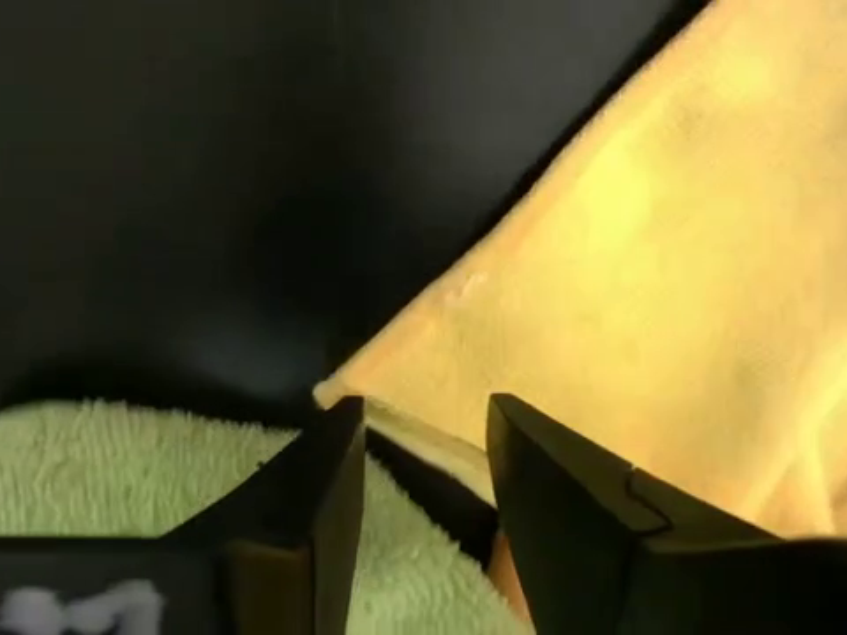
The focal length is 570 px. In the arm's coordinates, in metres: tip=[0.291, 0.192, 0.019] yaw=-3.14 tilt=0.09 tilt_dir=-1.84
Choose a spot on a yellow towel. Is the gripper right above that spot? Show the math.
Yellow towel: at (690, 297)
Spot straight below the gripper: (412, 368)
Gap right in the image ~ 0.064 m
Gap up in the image ~ 0.017 m
Image right, in the arm's axes = (cos(yaw), sin(yaw)) = (cos(-3.14), sin(-3.14)) = (-1.000, -0.002)
Image up, in the arm's axes = (-sin(yaw), cos(yaw)) = (0.002, -1.000)
Move = gap right * image right + gap up * image up = 0.064 * (-1.000, -0.002) + 0.017 * (0.002, -1.000) = (-0.064, -0.017) m
New position = tip + move = (0.291, 0.192) + (-0.064, -0.017) = (0.227, 0.175) m
Length of the move = sqrt((-0.064)**2 + (-0.017)**2) = 0.066 m
Lined up (within 0.02 m)? 0.066 >= 0.02, so no
